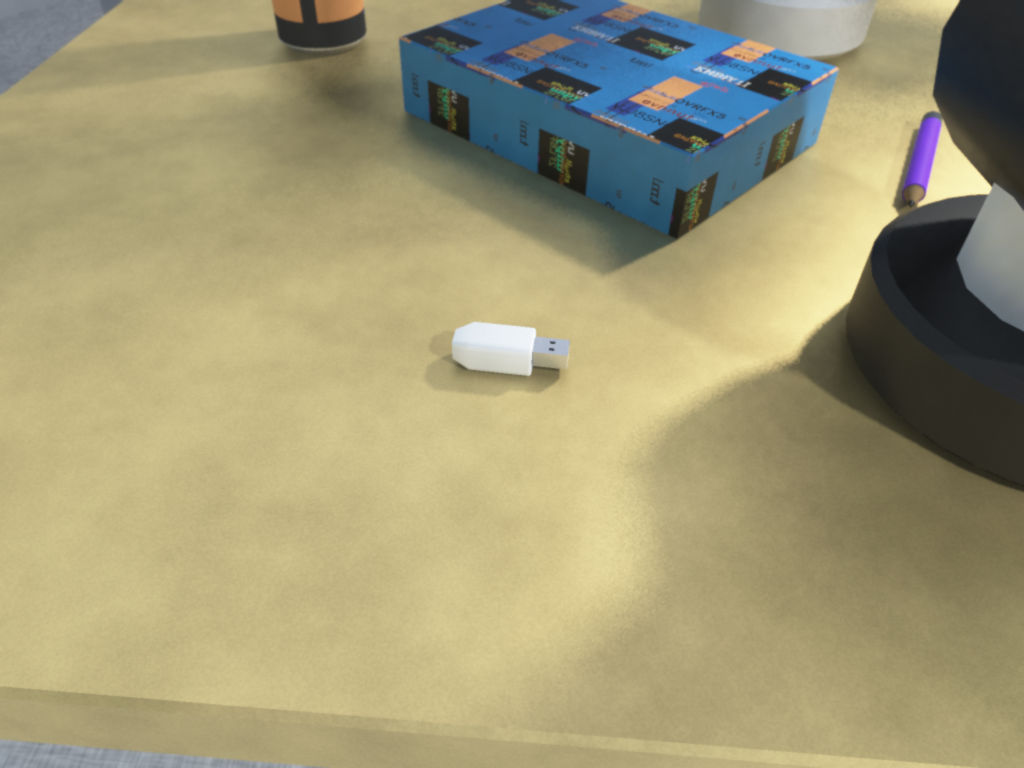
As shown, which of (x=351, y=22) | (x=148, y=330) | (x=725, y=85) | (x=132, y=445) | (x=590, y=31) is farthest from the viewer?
(x=351, y=22)

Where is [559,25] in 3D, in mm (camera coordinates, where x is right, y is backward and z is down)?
(24, -401, -183)

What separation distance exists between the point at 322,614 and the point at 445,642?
0.033m

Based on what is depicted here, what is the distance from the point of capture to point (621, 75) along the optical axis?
356mm

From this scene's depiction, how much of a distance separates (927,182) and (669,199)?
128 millimetres

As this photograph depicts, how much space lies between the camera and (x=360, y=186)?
1.170 feet

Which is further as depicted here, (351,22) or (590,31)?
(351,22)

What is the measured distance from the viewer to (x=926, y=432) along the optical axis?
0.244 metres

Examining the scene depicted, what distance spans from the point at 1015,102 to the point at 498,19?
0.876ft

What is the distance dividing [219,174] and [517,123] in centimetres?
13.9

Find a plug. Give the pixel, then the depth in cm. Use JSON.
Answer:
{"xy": [507, 349], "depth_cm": 25.9}

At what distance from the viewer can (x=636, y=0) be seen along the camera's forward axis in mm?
547

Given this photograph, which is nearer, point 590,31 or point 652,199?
point 652,199

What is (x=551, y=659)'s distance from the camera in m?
0.193

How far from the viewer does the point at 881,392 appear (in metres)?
0.256

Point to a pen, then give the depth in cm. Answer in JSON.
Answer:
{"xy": [922, 158], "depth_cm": 36.5}

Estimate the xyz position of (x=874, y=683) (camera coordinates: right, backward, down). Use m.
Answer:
(0.088, -0.190, 0.073)

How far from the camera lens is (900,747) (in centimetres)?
17.9

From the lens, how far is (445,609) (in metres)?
0.203
